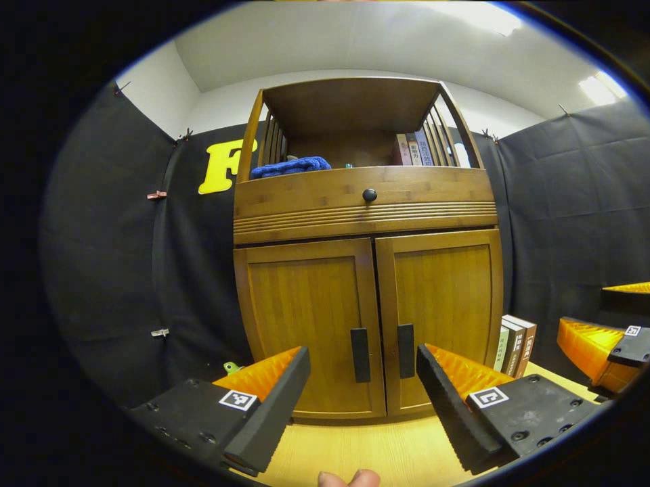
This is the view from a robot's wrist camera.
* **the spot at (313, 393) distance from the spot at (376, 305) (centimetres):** 29
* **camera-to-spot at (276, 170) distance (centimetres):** 48
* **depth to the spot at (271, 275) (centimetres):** 41
